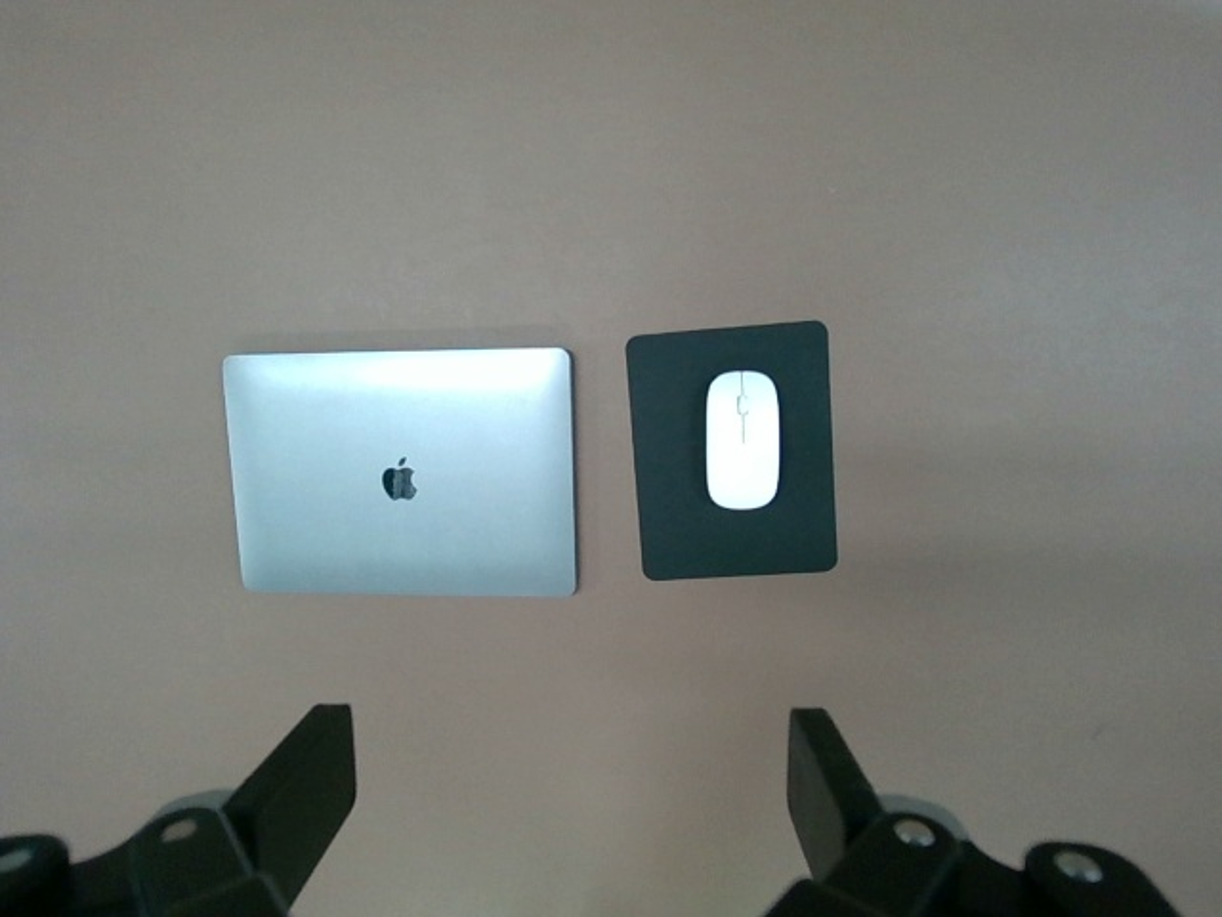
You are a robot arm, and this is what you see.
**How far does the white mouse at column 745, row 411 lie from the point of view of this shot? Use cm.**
Around 59.5cm.

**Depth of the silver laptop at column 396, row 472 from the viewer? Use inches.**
25.2in from the camera.

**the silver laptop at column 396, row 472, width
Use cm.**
I'd estimate 21.1cm.

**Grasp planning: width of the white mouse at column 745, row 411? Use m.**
Roughly 0.057m.

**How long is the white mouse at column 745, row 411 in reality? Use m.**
Looks like 0.112m.

